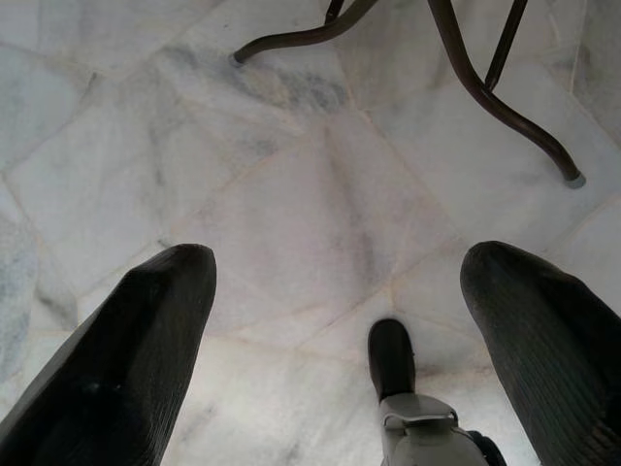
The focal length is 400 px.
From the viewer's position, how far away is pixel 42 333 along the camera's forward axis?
29.54 inches

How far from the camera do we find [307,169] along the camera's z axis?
721mm

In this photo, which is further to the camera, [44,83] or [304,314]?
[44,83]

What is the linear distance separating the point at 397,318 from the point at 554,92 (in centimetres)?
47.7

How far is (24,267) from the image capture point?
77.7cm

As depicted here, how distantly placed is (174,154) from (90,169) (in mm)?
181

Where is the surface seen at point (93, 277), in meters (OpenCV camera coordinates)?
(-0.419, 0.085, 0.753)

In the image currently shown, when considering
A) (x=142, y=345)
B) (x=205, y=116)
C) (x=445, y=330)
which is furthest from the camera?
(x=205, y=116)

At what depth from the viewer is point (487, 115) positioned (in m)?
0.692

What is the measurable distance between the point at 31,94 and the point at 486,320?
1.046m

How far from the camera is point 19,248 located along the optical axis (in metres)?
0.785

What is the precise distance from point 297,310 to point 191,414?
10.03 inches

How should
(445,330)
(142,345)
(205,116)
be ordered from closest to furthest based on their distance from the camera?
(142,345) < (445,330) < (205,116)

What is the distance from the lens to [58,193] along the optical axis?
0.795m

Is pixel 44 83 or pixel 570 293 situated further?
pixel 44 83

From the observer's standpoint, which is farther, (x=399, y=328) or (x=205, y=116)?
(x=205, y=116)

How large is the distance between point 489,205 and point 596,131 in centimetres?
22.0

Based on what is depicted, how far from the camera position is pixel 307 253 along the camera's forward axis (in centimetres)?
69.7

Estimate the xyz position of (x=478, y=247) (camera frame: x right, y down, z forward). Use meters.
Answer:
(0.041, 0.004, 0.099)

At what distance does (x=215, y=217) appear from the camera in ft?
2.403

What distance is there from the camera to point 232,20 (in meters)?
0.798

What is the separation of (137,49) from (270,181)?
422 millimetres

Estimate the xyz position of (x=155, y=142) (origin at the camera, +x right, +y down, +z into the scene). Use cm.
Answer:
(-31.1, -17.8, 77.8)
